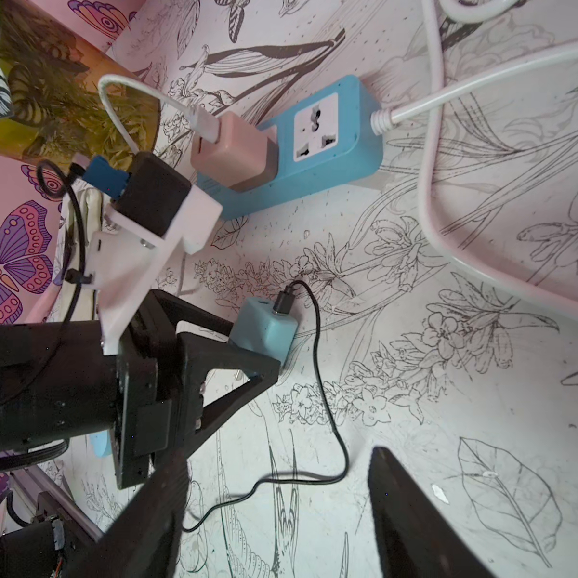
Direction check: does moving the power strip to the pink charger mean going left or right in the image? Left.
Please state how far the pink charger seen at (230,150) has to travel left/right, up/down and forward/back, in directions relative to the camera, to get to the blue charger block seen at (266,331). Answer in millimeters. 21 millimetres right, 104 millimetres down, 21 millimetres forward.
